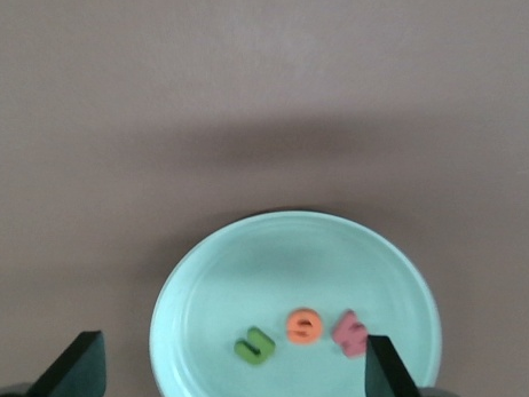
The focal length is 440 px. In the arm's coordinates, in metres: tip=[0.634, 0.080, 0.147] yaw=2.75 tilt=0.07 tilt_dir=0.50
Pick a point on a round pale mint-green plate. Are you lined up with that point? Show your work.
Round pale mint-green plate: at (269, 266)
Going straight down, the gripper lands at: (259, 233)
Error right in the image ≈ 0.006 m
Error up in the image ≈ -0.025 m
Image right, in the arm's axes = (cos(yaw), sin(yaw)) = (cos(2.75), sin(2.75)) = (-0.924, 0.382)
Image up, in the arm's axes = (-sin(yaw), cos(yaw)) = (-0.382, -0.924)
Move = error right · image right + error up · image up = 0.006 · (-0.924, 0.382) + (-0.025) · (-0.382, -0.924) = (0.004, 0.025) m
Target = tip + move = (0.634, 0.080) + (0.004, 0.025) = (0.638, 0.105) m
Length of the move = √(0.004² + 0.025²) = 0.025 m
Lined up (within 0.02 m)? 0.025 ≥ 0.02, so no
